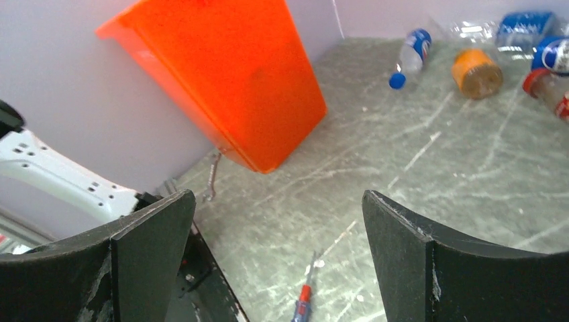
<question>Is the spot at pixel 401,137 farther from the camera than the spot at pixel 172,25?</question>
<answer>Yes</answer>
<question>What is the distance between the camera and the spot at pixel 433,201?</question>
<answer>41.7 cm</answer>
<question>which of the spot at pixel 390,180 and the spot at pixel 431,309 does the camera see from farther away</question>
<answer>The spot at pixel 390,180</answer>
